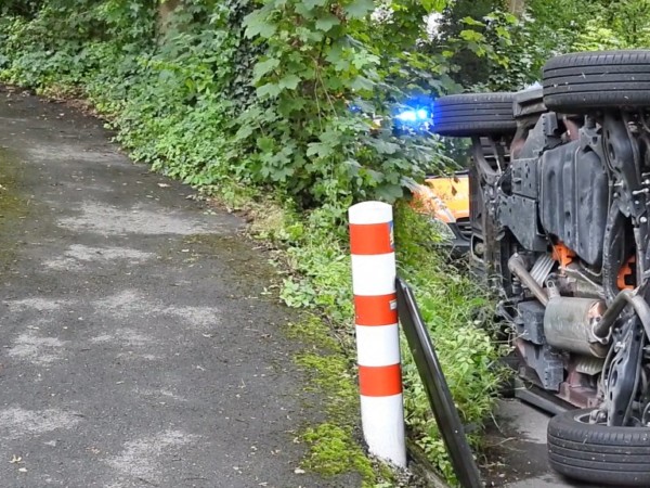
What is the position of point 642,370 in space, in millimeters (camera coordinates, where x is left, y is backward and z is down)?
(-1556, -4663, 618)

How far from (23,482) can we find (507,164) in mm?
4285

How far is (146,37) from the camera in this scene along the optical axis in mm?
11436

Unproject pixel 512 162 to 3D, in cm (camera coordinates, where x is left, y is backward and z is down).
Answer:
(-127, -646, -55)

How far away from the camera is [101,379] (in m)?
4.76

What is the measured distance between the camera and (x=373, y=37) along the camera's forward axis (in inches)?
326

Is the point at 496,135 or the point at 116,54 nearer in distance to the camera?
the point at 496,135

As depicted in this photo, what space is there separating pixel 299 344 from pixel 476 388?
1003 millimetres

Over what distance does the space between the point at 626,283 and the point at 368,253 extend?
5.59 feet

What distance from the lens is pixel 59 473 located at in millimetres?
3878

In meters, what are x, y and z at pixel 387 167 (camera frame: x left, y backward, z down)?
(-0.50, -7.61, -0.61)

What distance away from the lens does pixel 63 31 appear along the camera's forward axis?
1281cm

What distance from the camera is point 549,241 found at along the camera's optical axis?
19.7 ft

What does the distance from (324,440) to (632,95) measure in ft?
7.13

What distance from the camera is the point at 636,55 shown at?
456 cm

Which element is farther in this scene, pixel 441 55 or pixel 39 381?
pixel 441 55

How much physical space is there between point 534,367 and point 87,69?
7924 mm

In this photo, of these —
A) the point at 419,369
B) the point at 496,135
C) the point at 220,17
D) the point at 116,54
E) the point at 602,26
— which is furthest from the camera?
the point at 602,26

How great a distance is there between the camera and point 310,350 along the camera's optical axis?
5236 mm

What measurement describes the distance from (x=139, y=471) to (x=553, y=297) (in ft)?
9.60

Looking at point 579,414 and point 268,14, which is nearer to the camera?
point 579,414

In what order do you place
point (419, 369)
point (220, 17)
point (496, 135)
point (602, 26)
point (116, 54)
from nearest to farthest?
point (419, 369), point (496, 135), point (220, 17), point (116, 54), point (602, 26)

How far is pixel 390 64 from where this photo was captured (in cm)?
838
